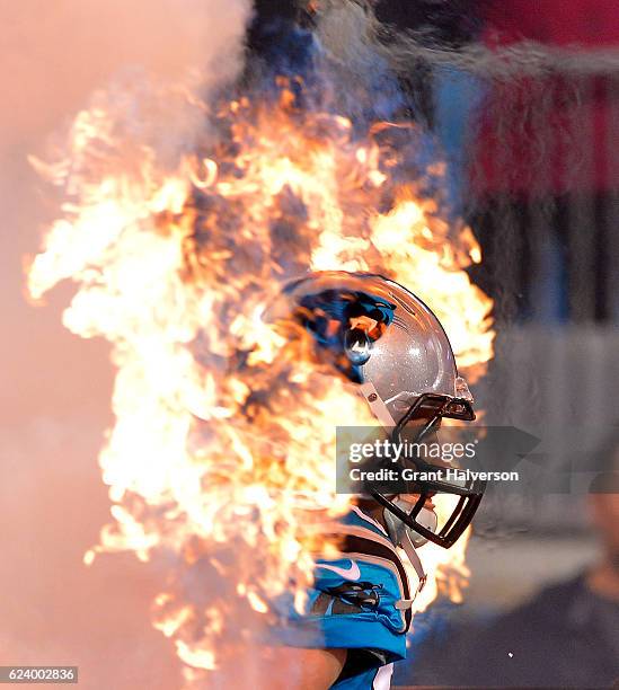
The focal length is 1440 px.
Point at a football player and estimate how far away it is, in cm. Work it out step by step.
Location: (378, 519)
Endpoints: (357, 688), (391, 282)
Size in the image = sqrt((391 - 357)^2 + (688 - 282)^2) = 407 px
Physical size: about 50.7 cm
Distance from the camera = focal length * physical size / size in the image = 1440 * 50.7 / 407 = 179.4 cm
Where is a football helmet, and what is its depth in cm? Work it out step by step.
Location: (394, 381)
Endpoints: (342, 271), (461, 532)
Size in the image = sqrt((461 - 342)^2 + (532 - 271)^2) = 287 px
Physical size: about 36.1 cm
Distance from the camera = focal length * physical size / size in the image = 1440 * 36.1 / 287 = 181.1 cm
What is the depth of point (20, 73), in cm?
217.5
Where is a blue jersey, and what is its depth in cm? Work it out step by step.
Location: (355, 604)
Endpoints: (351, 688), (362, 512)
Size in the image = sqrt((362 - 351)^2 + (688 - 512)^2) = 176 px
Physical size: about 21.0 cm
Distance from the camera = focal length * physical size / size in the image = 1440 * 21.0 / 176 = 171.8 cm
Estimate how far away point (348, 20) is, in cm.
238.7
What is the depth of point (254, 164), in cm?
230.5
